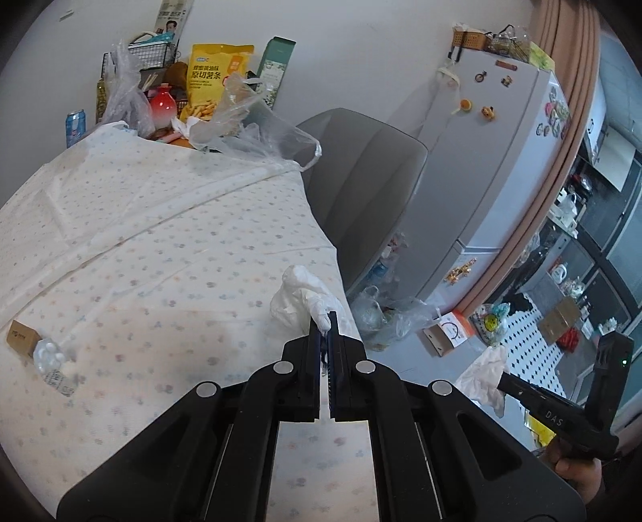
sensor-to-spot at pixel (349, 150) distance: 0.711 meters
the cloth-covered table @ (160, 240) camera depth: 0.260 meters
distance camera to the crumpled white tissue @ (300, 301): 0.140 meters
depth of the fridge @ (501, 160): 0.688 meters
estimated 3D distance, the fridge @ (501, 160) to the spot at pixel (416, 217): 0.515 meters
